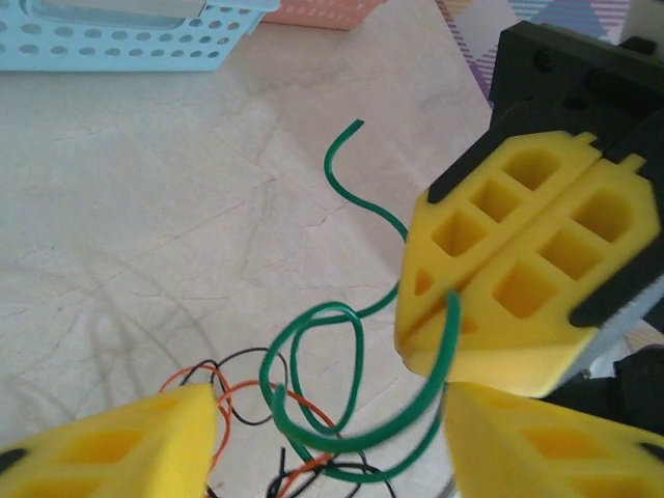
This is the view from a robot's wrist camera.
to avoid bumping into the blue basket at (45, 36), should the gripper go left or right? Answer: right
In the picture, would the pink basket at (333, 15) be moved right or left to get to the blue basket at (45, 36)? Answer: left
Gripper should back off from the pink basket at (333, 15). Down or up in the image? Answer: down
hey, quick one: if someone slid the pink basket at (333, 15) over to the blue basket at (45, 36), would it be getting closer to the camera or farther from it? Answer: closer
